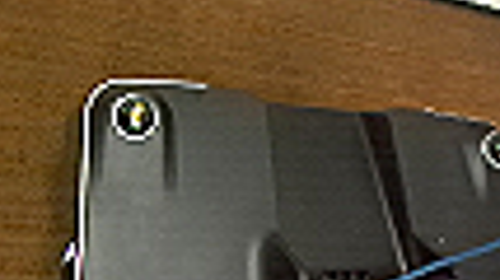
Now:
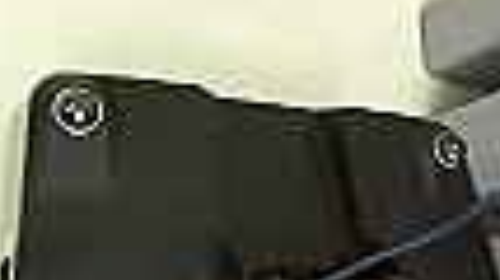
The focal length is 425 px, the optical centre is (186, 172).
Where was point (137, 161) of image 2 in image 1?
[192, 165]
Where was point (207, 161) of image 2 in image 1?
[259, 164]
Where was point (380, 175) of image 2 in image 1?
[429, 176]
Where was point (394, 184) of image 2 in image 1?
[444, 185]
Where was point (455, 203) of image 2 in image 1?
out of view
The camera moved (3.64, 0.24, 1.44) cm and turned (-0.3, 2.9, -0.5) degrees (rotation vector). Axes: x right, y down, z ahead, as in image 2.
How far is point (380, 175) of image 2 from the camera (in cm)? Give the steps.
Match in image 1: (429, 176)
Lens distortion: small
Corrected for the turn = (429, 176) rotated by (0.3, -2.9, 0.5) degrees = (401, 176)
Disparity in x = 401 - 380 = 21 px
Pixels from centre = 401 - 186 = 215 px
Depth = (focal length · move right - pixels from centre · move ahead) / disparity = (425 · 3.64 - 215 · 1.44) / 21 = (1547 - 309.6) / 21 = 1237.4 / 21 = 58.9 cm
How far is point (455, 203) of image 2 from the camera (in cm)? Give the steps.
Match in image 1: out of view, so can't triangulate
Depth ≈ 62.9 cm
